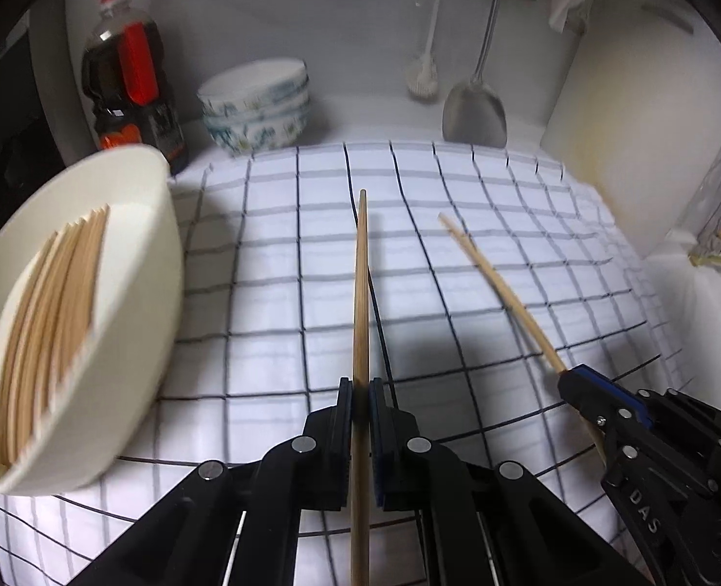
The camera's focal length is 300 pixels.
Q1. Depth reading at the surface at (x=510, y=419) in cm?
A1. That's 15.0 cm.

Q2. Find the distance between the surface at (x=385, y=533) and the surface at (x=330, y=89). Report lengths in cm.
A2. Looks like 44.3 cm.

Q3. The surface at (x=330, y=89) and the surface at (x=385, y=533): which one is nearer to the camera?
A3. The surface at (x=385, y=533) is nearer the lens.

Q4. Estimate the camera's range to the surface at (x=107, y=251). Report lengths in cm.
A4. Looks like 17.5 cm.

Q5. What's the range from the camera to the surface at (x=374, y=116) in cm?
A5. 36.0 cm from the camera.

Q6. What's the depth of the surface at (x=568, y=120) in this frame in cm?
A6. The camera is 33.6 cm from the surface at (x=568, y=120).

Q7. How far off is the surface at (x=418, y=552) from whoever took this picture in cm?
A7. Estimated at 10.5 cm.

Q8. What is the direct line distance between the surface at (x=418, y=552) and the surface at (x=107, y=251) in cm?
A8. Looks like 29.4 cm.

